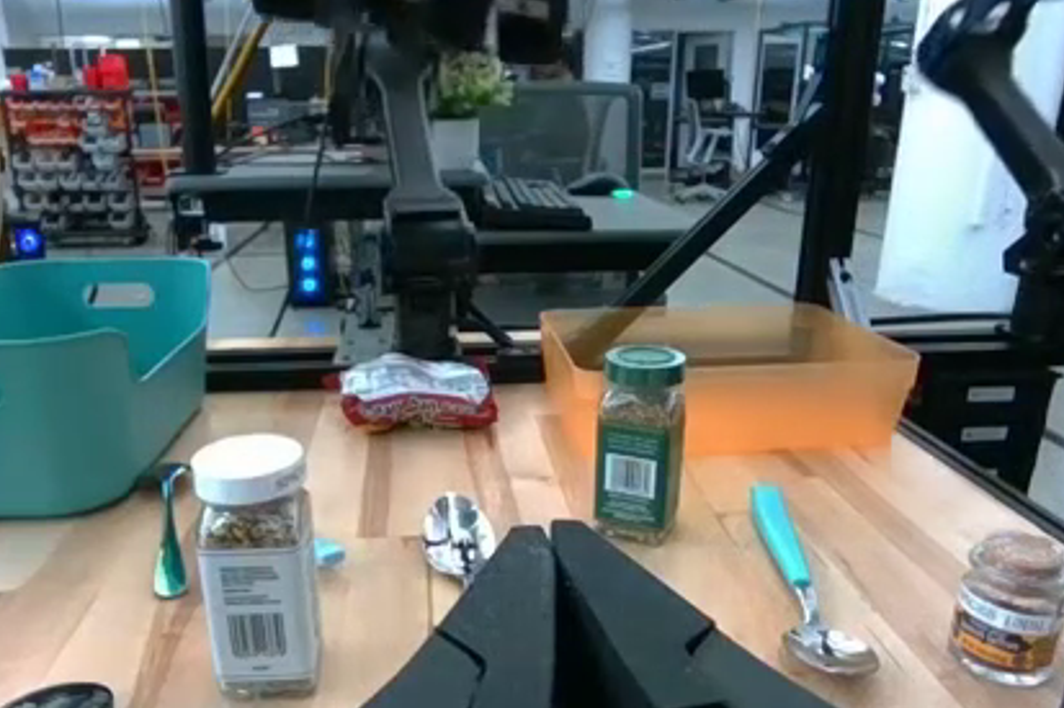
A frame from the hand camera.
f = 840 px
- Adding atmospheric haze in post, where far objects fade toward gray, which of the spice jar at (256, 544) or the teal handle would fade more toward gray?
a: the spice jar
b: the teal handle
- b
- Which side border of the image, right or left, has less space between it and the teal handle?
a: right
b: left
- a
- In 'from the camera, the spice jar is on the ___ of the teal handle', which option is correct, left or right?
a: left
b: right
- a
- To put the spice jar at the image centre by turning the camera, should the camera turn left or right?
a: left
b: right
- a
